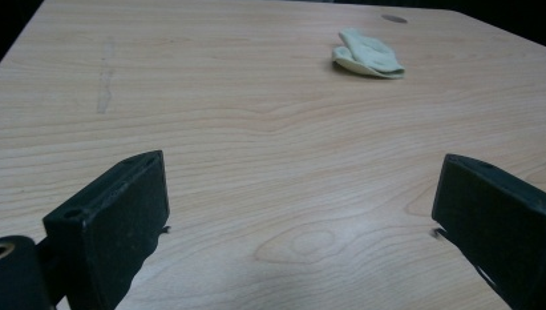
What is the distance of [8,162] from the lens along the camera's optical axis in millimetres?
166

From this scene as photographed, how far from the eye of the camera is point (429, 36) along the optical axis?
0.482 m

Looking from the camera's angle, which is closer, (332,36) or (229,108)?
(229,108)

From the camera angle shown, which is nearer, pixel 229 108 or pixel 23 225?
pixel 23 225

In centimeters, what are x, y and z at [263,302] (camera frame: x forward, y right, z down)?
(12.5, -0.4, 6.4)

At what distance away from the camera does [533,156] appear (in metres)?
0.241

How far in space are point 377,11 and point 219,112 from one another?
1.622 ft

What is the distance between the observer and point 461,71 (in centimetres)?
37.6

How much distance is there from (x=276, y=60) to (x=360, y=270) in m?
0.247

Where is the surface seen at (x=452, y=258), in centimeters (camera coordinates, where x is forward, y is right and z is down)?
(15.4, 9.7, 5.6)

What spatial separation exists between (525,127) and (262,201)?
0.282 meters

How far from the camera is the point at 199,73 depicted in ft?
0.907

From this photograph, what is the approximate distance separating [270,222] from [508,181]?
0.357 feet

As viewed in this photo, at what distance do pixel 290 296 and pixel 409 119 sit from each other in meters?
0.201

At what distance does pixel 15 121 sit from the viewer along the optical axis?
0.193 metres

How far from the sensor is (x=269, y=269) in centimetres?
13.7

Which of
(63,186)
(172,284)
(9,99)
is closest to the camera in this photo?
(172,284)

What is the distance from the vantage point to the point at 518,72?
1.315 ft

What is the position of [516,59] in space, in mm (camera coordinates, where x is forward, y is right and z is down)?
(451, 384, -151)

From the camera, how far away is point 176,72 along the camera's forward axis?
0.272m

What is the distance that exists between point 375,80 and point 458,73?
0.138 meters

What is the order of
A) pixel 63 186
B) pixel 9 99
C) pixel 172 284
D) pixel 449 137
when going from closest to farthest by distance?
pixel 172 284 → pixel 63 186 → pixel 9 99 → pixel 449 137

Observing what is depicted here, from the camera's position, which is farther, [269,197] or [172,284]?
[269,197]
